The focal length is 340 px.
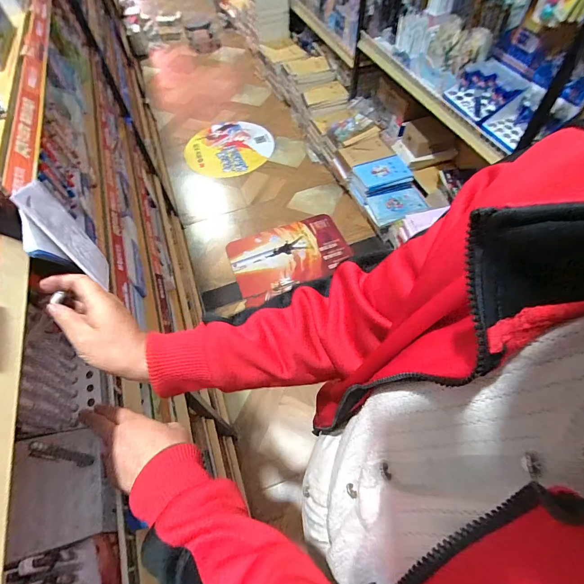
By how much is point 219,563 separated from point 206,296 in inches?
54.37

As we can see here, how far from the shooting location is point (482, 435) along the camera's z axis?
7.62 inches

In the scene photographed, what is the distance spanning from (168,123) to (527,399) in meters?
2.77

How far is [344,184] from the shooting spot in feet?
5.90

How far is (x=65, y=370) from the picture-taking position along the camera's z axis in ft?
1.41

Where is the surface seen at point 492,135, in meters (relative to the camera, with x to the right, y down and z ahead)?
(0.692, -0.540, 1.168)

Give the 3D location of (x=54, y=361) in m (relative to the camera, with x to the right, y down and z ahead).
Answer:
(-0.292, 0.085, 0.415)

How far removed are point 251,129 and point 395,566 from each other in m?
2.44

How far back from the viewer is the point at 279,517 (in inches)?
45.96

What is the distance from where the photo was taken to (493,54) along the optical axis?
1.19 meters

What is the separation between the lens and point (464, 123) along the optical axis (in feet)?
4.03

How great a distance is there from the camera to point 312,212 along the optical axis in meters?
1.87

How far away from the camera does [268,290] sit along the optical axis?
1580 mm

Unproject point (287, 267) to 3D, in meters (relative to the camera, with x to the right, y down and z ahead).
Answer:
(-0.021, -0.121, 1.699)

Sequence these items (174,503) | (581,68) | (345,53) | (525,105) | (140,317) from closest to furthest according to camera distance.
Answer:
(174,503) < (140,317) < (581,68) < (525,105) < (345,53)

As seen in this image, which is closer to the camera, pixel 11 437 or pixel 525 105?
pixel 11 437

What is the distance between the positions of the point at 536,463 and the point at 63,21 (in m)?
1.53

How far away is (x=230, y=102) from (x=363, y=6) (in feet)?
3.96

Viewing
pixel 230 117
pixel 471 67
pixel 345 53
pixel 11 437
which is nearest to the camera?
pixel 11 437

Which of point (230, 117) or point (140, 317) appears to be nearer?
point (140, 317)

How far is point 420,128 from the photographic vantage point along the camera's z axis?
1.65 meters

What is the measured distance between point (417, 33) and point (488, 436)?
66.29 inches

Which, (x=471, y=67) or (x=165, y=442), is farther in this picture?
(x=471, y=67)
